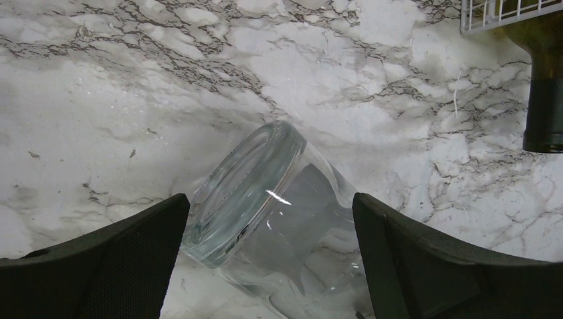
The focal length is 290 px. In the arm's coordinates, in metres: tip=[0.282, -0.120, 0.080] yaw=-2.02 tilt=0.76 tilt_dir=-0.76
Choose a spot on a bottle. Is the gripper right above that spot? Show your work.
Bottle: at (536, 32)
Where the gripper would land: (249, 176)
Gap right in the image ≈ 0.205 m
Gap up in the image ≈ 0.103 m
Image right, in the arm's axes = (cos(yaw), sin(yaw)) = (cos(-2.02), sin(-2.02)) = (-0.434, -0.901)
Image up, in the arm's axes = (-sin(yaw), cos(yaw)) = (0.901, -0.434)
Move = gap right * image right + gap up * image up = 0.205 * (-0.434, -0.901) + 0.103 * (0.901, -0.434) = (0.004, -0.229) m
Goal = tip + move = (0.282, -0.120) + (0.004, -0.229) = (0.286, -0.349) m
Distance to move = sqrt(0.004^2 + (-0.229)^2) = 0.229 m
Lined up (within 0.02 m)? 0.229 >= 0.02, so no
